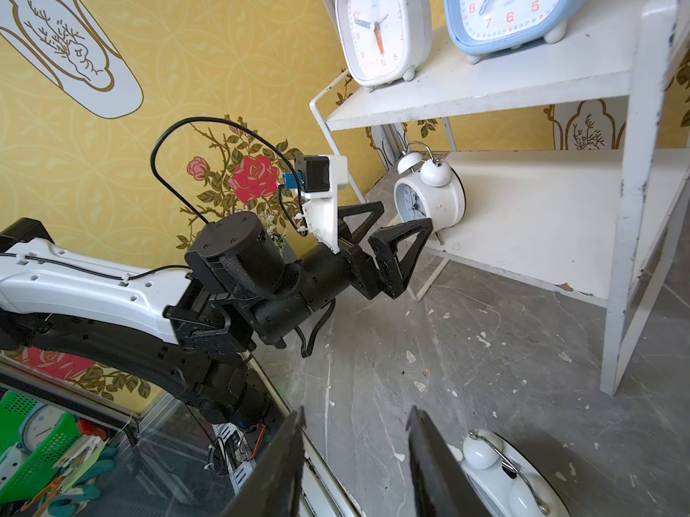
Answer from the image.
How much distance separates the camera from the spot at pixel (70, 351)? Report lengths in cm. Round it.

35

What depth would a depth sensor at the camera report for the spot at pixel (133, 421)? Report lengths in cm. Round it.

63

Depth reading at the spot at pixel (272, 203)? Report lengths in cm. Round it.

81

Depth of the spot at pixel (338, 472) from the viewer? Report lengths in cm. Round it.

40

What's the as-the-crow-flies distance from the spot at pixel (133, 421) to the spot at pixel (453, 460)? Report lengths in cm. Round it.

79

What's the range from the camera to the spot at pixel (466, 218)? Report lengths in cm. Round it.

37

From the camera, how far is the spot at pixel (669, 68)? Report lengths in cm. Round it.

13

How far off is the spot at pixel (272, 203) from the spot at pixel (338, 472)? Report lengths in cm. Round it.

62

